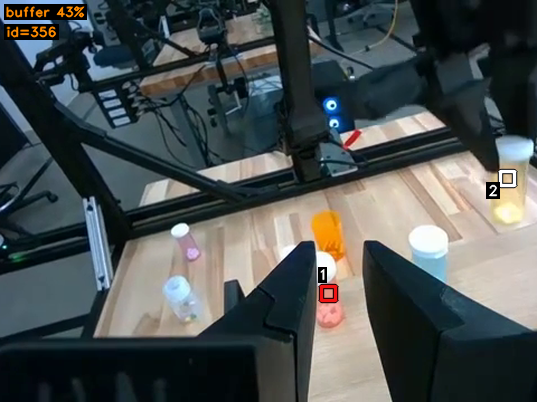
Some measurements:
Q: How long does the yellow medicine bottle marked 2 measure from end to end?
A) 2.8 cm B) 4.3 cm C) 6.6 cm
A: C)
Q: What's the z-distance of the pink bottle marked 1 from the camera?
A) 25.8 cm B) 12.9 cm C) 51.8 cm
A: A)
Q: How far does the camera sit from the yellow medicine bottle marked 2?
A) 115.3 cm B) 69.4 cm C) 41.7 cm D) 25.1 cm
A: D)
